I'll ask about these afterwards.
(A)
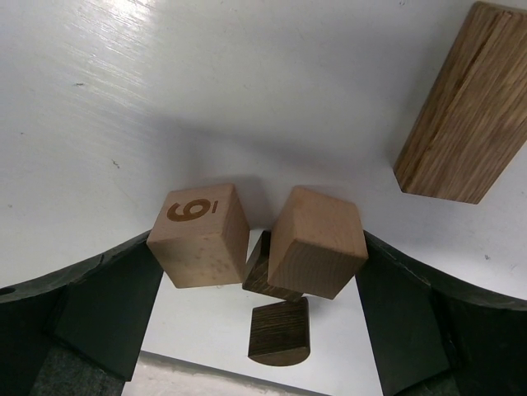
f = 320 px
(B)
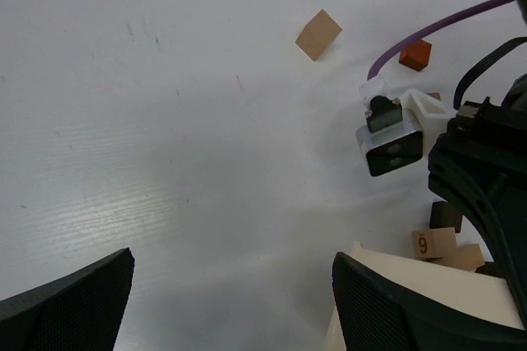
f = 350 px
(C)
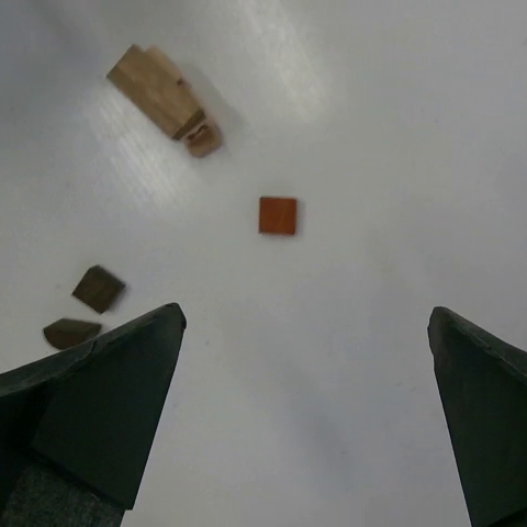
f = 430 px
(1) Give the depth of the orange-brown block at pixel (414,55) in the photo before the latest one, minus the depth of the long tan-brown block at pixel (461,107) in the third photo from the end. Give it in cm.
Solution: 29.7 cm
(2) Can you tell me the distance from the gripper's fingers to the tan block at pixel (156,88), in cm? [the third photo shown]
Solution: 21.8 cm
